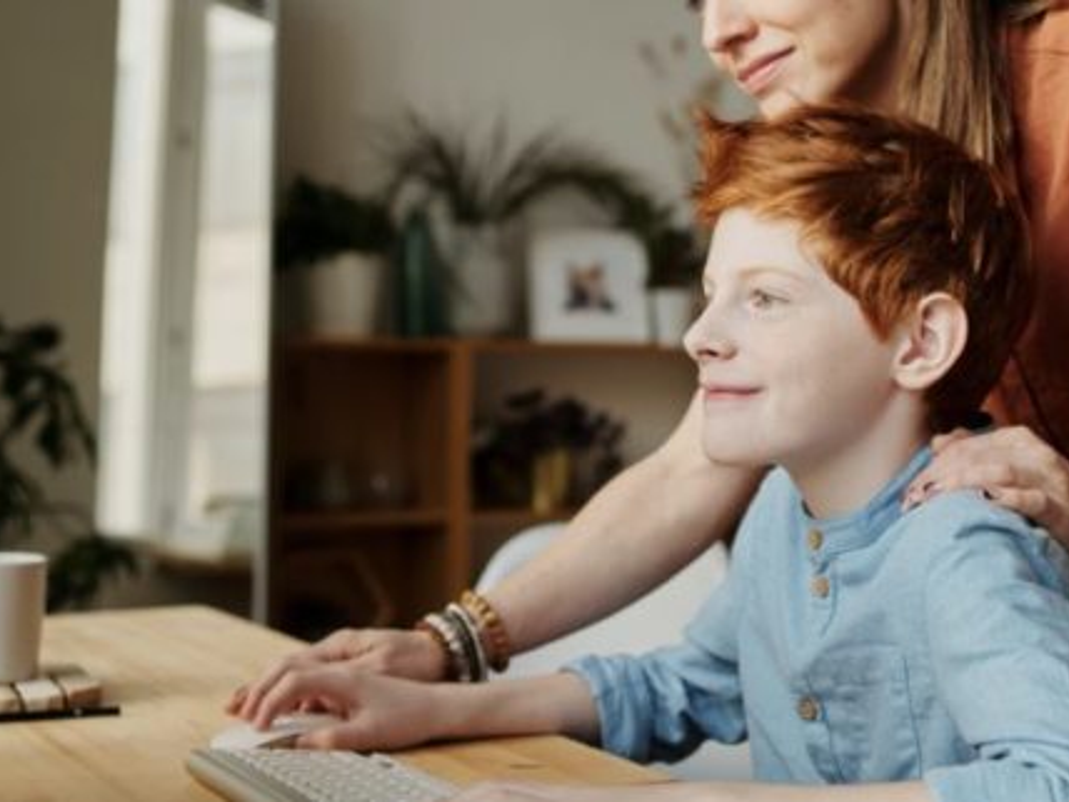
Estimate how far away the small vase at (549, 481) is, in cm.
480.1
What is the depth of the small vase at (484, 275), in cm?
472.7
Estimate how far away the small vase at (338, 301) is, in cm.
450.4
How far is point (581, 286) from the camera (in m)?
4.855
